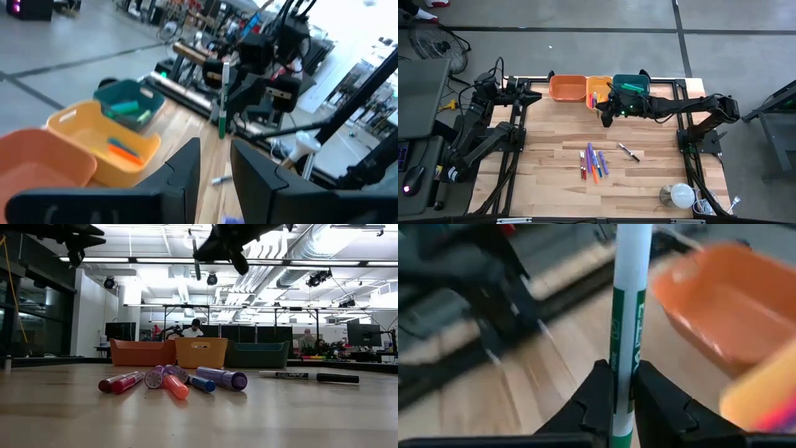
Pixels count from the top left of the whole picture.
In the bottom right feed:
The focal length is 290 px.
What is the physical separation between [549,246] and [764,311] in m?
2.293

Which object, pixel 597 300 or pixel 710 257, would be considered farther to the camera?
pixel 597 300

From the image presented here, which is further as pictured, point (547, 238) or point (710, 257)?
point (547, 238)

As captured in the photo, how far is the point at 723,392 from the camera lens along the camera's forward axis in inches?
14.46

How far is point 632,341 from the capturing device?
0.300ft

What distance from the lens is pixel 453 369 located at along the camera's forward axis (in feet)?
1.760

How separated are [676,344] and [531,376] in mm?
241

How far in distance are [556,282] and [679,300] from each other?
0.303 metres

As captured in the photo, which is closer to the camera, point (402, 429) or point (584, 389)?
point (584, 389)

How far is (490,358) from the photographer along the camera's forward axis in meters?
0.544

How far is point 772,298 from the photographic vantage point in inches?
15.99

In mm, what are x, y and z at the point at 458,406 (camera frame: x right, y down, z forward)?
(-235, 121, 501)

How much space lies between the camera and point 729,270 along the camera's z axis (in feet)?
1.491

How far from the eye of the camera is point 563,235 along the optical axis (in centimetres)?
254.3

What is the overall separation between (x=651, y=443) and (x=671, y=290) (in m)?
0.401

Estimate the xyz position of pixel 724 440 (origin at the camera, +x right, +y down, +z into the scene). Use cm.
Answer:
(1.8, 1.5, 4.3)

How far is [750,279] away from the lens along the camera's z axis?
0.426m
